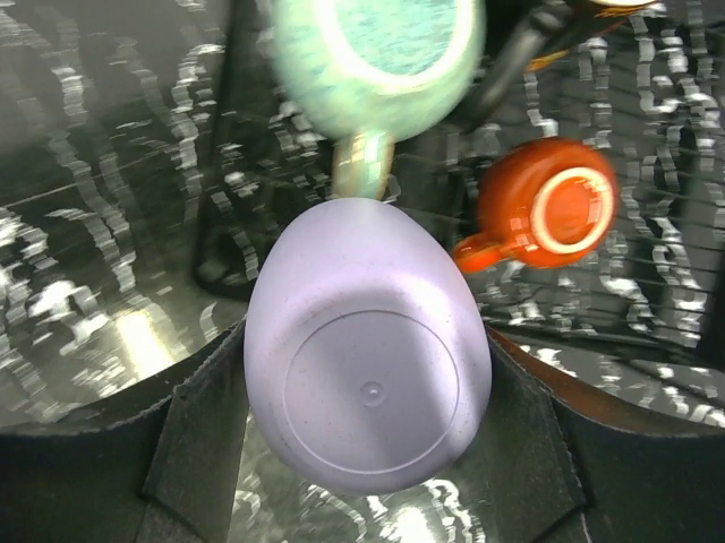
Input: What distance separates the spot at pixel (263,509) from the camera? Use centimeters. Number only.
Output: 33
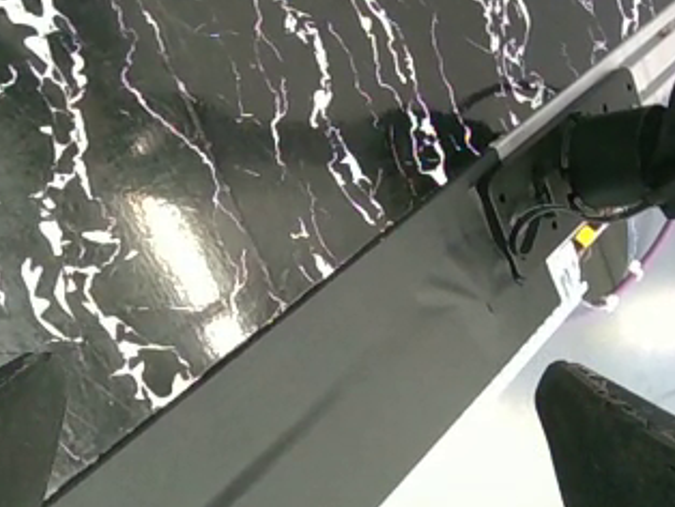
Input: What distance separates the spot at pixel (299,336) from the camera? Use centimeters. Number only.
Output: 41
